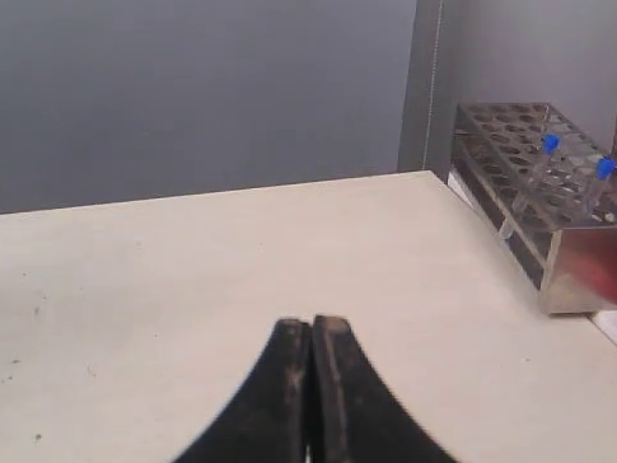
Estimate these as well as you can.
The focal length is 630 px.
* **camera-to-metal tube rack at (559, 202) distance (cm):** 52.8
* **the spot at pixel (512, 12) z distance from camera (cm):** 103.7
* **the spot at pixel (232, 336) depth estimate (cm):** 50.6
* **the spot at pixel (92, 125) depth value (cm):** 94.8
* **farther from camera (the spot at pixel (74, 132) vs the spot at pixel (332, 206)):** spot at pixel (74, 132)
* **the spot at pixel (468, 225) depth estimate (cm):** 67.1
* **depth of the spot at pixel (183, 149) (cm):** 100.3
